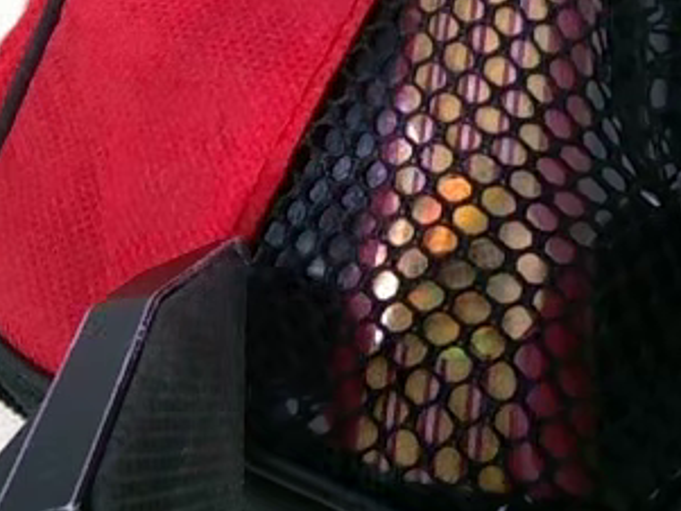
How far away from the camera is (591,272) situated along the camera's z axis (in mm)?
96

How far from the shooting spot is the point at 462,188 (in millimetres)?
100

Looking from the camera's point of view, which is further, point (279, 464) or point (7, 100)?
point (7, 100)

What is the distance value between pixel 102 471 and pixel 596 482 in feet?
0.170

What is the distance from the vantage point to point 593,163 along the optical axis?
0.322 feet

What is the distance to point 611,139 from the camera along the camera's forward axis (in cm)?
9.8

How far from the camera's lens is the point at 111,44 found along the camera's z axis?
0.137 metres

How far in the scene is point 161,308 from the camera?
8.2cm

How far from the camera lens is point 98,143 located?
0.133 meters

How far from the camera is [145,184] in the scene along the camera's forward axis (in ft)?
0.409

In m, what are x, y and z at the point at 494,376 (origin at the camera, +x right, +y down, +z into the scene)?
(0.017, 0.013, 0.096)

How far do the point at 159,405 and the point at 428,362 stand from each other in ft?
0.108

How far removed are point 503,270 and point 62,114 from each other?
7.7 cm

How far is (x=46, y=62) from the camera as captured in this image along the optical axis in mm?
143

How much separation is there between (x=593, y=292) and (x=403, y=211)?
23mm

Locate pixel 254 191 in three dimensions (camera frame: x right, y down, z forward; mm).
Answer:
(-11, -8, 112)

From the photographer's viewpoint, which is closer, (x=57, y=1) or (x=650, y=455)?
(x=650, y=455)

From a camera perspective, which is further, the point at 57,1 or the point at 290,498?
the point at 57,1

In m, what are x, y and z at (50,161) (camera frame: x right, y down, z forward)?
(-0.044, -0.014, 0.136)

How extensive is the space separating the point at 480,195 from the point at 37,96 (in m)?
0.078
